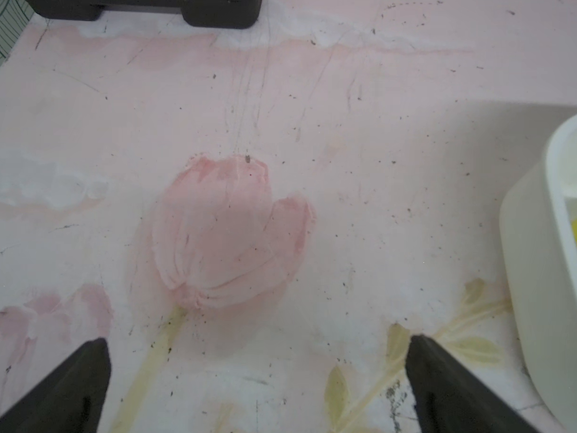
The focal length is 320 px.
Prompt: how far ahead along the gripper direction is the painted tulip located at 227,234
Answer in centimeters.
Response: 11.7 centimeters or so.

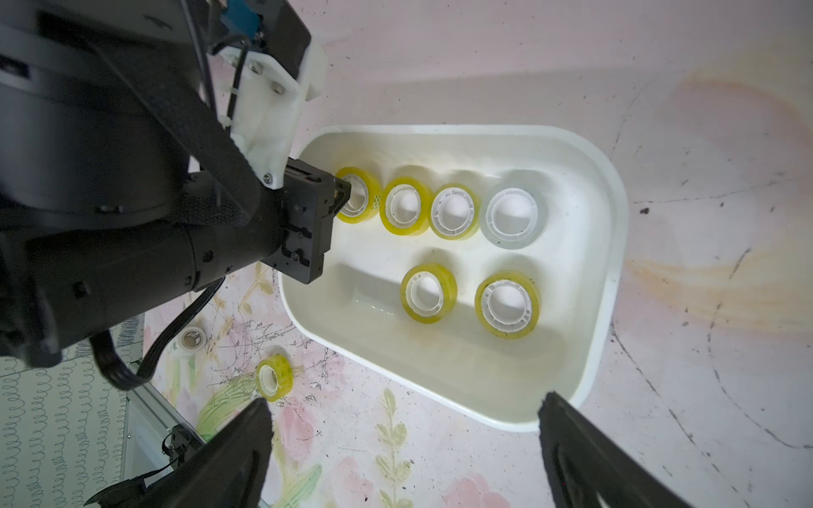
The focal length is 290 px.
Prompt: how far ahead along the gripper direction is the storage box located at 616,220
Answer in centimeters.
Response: 6.9 centimeters or so.

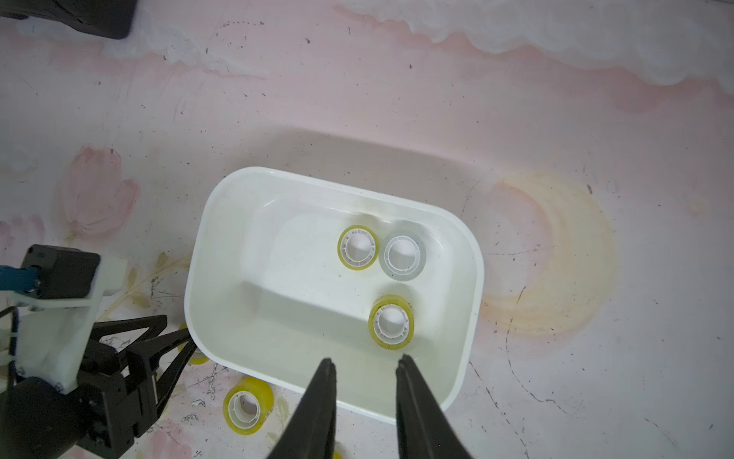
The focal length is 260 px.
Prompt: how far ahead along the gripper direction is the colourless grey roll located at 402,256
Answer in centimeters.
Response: 15.5 centimeters or so.

